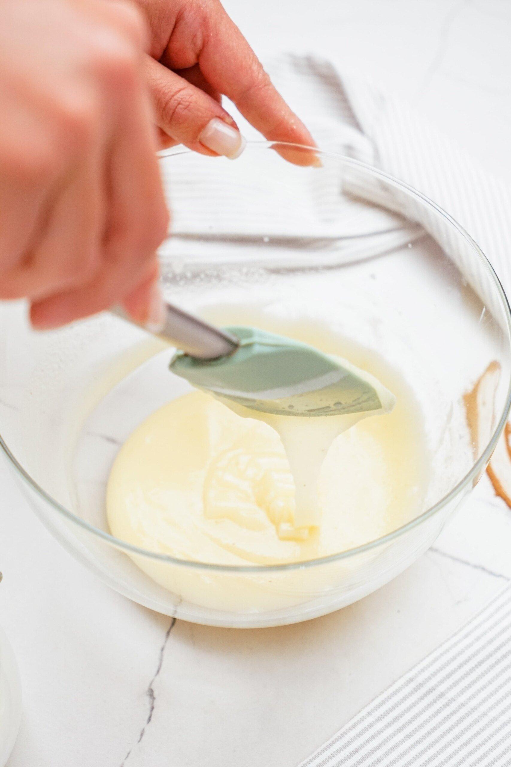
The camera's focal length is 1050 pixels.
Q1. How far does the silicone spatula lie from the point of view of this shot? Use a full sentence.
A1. The distance from the camera to the silicone spatula is 47.5cm.

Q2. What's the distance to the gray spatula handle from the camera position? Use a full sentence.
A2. The camera sees the gray spatula handle at a depth of 43.4cm.

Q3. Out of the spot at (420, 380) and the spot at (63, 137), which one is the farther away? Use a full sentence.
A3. Of the two, the spot at (420, 380) and the spot at (63, 137), the farther is the spot at (420, 380).

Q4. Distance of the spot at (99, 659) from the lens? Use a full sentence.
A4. The camera's distance to the spot at (99, 659) comes out to 52.5cm.

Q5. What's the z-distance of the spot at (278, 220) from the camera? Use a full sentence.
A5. The distance from the camera to the spot at (278, 220) is 65.6cm.

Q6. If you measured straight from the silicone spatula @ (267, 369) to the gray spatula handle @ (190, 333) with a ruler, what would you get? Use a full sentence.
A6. Measured point to point, the silicone spatula @ (267, 369) and the gray spatula handle @ (190, 333) are 5.4cm apart.

